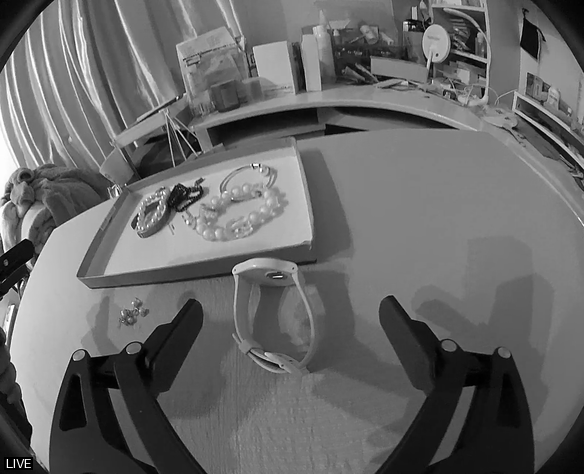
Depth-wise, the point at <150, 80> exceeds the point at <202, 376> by 49.9cm.
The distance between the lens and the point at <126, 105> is 67.7cm.
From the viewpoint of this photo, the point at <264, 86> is 59.2cm away.
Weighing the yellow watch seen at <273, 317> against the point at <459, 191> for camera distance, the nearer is the yellow watch seen at <273, 317>.
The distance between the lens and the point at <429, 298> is 14.3cm.
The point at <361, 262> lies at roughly 17.6cm from the camera.
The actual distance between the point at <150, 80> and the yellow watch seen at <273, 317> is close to 103.8cm.
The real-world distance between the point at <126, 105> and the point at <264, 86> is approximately 67.3cm.
